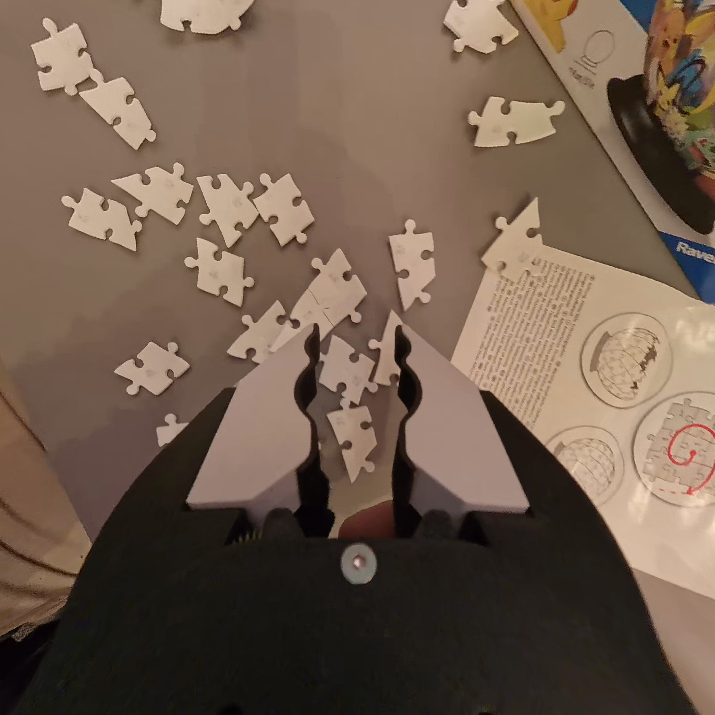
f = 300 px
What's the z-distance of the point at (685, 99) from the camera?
approximately 11.9 centimeters

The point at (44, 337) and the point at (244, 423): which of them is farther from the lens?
the point at (44, 337)

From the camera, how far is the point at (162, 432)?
approximately 17.5 centimeters

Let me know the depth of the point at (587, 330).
approximately 16.2 centimeters

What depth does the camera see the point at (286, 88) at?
approximately 16.2 centimeters

